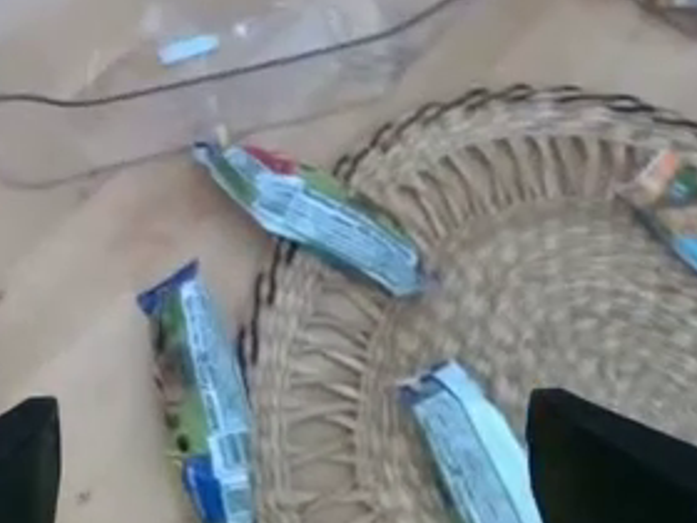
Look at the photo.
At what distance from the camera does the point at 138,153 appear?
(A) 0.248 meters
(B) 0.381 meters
(B) 0.381 meters
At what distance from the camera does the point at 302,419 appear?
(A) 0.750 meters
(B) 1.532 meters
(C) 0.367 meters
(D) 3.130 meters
(C) 0.367 meters
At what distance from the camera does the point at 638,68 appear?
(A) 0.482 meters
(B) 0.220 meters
(A) 0.482 meters
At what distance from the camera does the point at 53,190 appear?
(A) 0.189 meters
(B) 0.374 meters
(B) 0.374 meters
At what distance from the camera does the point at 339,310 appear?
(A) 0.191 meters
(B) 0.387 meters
(B) 0.387 meters
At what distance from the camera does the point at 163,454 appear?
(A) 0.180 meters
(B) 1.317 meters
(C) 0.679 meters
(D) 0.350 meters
(D) 0.350 meters
